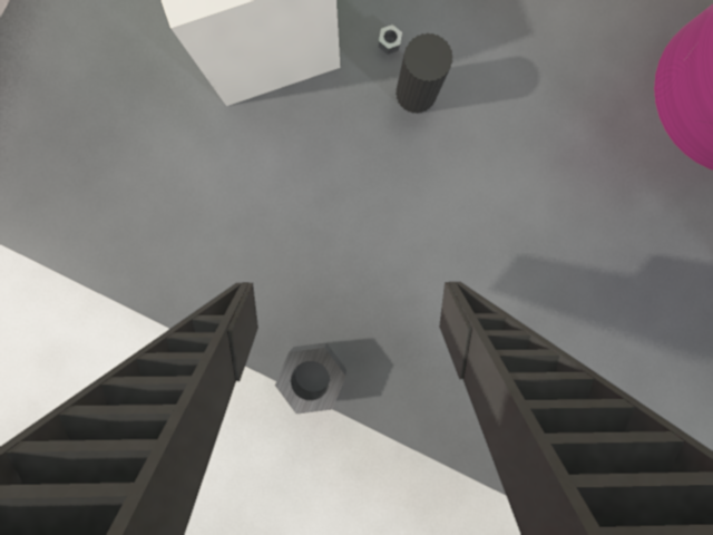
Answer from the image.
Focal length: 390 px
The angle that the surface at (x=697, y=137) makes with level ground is 90 degrees.
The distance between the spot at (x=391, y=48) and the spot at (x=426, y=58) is 3 cm.
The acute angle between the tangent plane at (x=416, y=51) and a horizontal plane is 0 degrees.
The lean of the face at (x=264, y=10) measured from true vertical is 0 degrees.
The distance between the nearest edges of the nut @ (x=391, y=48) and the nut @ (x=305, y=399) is 13 cm.
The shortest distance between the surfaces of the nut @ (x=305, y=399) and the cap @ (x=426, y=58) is 11 cm.
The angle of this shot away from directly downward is 2 degrees.
